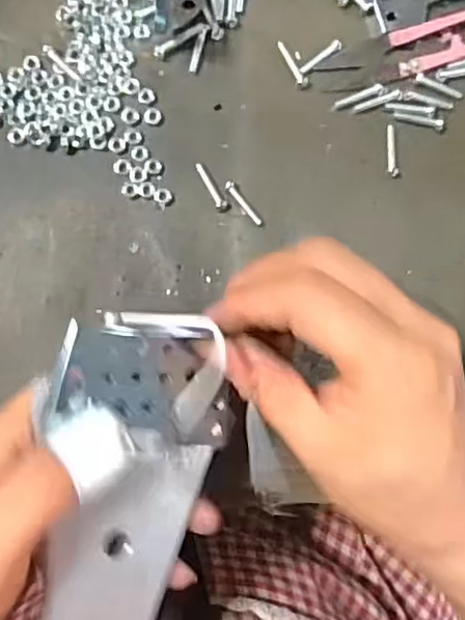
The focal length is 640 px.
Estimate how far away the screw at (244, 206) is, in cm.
28.0
